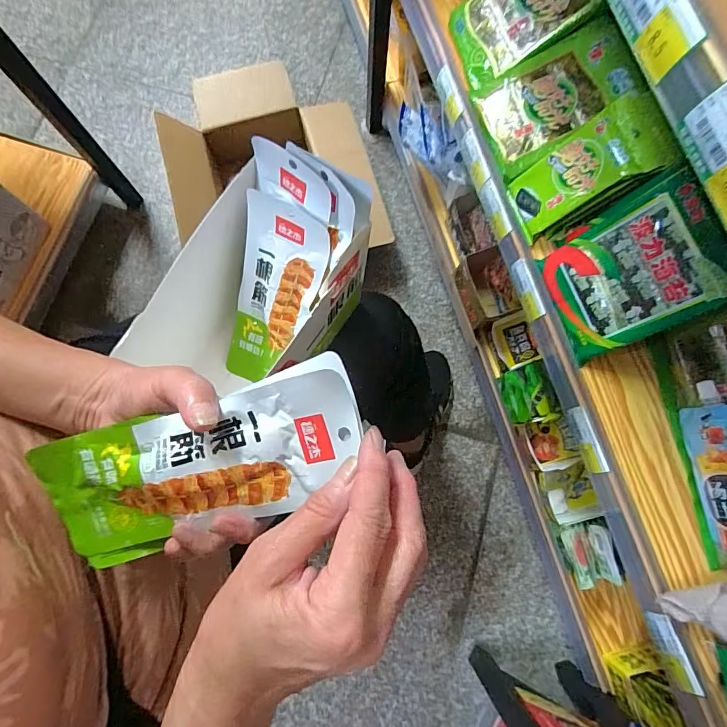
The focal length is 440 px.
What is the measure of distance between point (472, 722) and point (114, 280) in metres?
1.133

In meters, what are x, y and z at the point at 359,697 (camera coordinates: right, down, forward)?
(-0.007, 0.596, 0.787)

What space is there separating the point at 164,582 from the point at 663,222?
554mm

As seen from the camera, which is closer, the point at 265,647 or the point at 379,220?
the point at 265,647

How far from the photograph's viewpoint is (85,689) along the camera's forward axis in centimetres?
24.0

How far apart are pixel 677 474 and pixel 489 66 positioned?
56.4 centimetres

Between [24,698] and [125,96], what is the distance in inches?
49.77

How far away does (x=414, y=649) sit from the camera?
80.3 centimetres

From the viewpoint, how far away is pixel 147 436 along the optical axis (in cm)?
24.4

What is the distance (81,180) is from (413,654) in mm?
1140

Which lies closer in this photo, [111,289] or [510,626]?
[510,626]

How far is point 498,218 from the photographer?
0.595 meters

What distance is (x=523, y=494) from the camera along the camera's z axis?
0.863 m

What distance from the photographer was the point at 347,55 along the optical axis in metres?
1.116

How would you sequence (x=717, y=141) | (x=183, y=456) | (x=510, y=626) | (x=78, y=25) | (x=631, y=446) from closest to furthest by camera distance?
(x=183, y=456)
(x=717, y=141)
(x=631, y=446)
(x=510, y=626)
(x=78, y=25)

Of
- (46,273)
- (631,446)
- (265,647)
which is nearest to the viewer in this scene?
(265,647)

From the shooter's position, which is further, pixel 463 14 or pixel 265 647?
pixel 463 14

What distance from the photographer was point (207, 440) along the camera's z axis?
240 mm

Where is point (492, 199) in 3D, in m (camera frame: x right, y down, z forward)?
(0.176, -0.224, 0.604)

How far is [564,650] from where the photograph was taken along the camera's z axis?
0.814 meters

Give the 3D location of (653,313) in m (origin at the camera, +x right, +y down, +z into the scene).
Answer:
(0.306, -0.052, 0.466)

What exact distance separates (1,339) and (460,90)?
624 mm

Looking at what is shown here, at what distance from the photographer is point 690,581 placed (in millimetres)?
476
